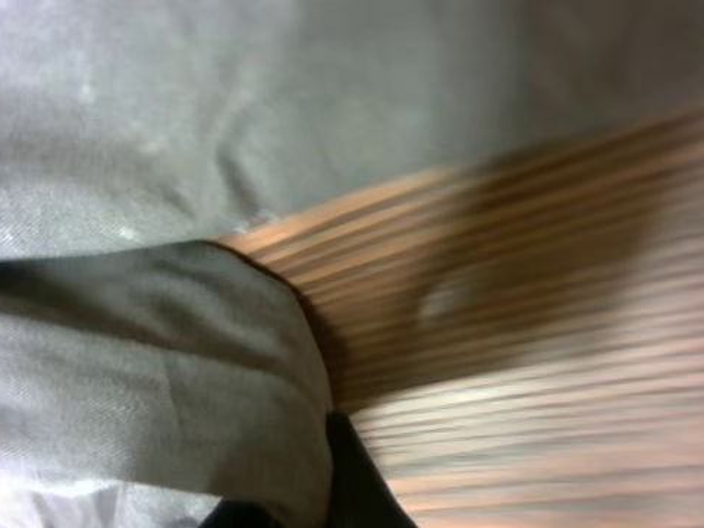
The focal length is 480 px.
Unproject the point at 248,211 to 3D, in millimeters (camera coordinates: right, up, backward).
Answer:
(-18, 9, -80)

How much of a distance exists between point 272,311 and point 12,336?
2.25 inches

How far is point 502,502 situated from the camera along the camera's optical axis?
0.347 feet

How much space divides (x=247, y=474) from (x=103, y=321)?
1.82 inches

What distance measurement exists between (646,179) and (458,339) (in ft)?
0.124

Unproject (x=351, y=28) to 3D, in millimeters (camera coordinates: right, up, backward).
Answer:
(0, 31, -63)

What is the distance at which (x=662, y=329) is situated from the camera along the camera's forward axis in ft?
0.254

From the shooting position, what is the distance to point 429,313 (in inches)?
3.37

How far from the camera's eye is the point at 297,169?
7.5 cm

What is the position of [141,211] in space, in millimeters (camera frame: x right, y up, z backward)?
(-37, 9, -81)

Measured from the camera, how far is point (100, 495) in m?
0.110

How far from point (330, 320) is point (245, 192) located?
0.029 metres

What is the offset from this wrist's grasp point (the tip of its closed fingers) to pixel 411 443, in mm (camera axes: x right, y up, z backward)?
(22, -4, -9)

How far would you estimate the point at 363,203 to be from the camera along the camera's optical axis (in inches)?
3.01

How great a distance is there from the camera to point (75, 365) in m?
0.092

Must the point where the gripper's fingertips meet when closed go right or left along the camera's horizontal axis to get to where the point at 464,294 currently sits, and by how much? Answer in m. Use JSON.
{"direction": "right", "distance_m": 0.028}

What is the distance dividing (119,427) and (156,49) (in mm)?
71

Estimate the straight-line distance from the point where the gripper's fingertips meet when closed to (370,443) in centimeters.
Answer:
1.8

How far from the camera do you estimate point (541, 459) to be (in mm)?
97

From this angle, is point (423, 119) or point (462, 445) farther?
point (462, 445)

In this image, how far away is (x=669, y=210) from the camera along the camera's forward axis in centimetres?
6.8

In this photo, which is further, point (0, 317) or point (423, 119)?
point (0, 317)

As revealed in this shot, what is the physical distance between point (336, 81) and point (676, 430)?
8.2 cm

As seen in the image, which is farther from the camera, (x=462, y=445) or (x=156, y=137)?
(x=462, y=445)
